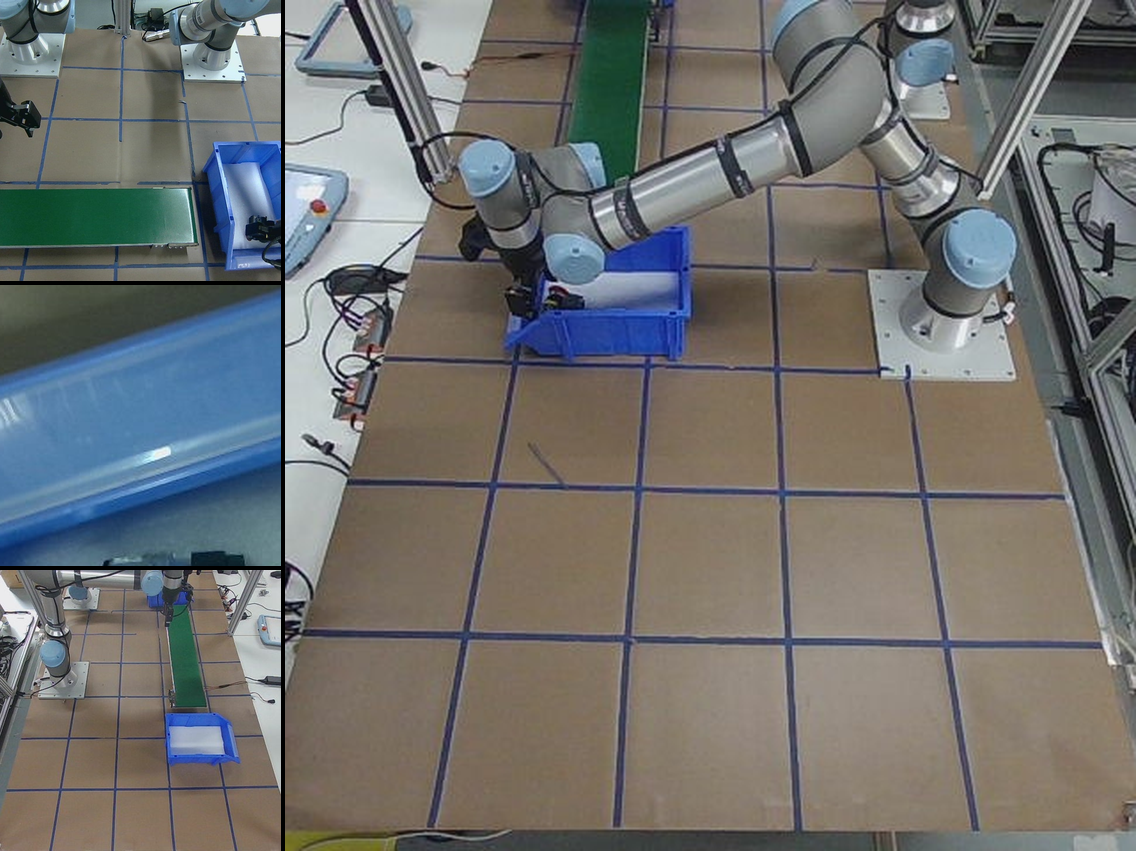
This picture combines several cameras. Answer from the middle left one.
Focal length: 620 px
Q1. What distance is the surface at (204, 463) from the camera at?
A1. The camera is 13.3 cm from the surface at (204, 463).

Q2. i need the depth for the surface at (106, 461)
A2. Around 13.9 cm.

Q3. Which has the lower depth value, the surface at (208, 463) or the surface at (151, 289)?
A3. The surface at (208, 463), it seems.

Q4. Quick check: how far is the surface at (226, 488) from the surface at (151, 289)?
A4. My estimate is 6.5 cm.

